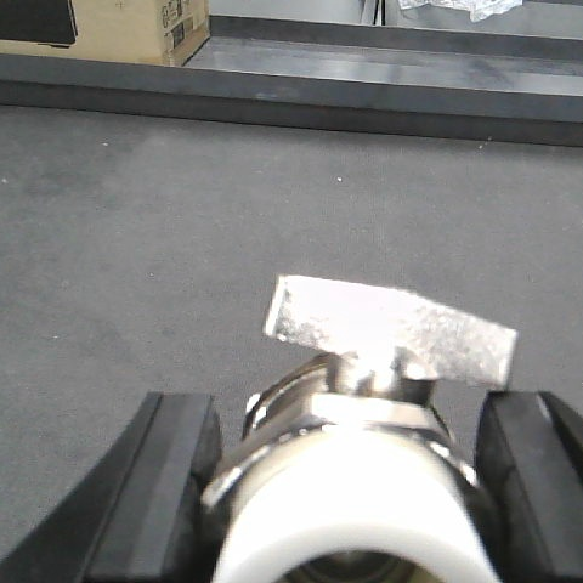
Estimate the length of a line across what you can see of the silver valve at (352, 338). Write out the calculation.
True span ≈ 4.4 cm
Opposite edges: (265, 326), (510, 361)
Apparent span = √((510 − 265)² + (361 − 326)²) = 247 px
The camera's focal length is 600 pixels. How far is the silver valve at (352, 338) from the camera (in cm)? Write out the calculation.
Distance = focal length × true span ÷ apparent span = 600 × 4.4 ÷ 247 = 10.7 cm
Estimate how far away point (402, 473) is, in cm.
8.4
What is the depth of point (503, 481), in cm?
9.1
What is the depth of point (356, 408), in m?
0.096
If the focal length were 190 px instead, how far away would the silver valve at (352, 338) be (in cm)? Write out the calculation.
Distance = focal length × true span ÷ apparent span = 190 × 4.4 ÷ 247 = 3.4 cm
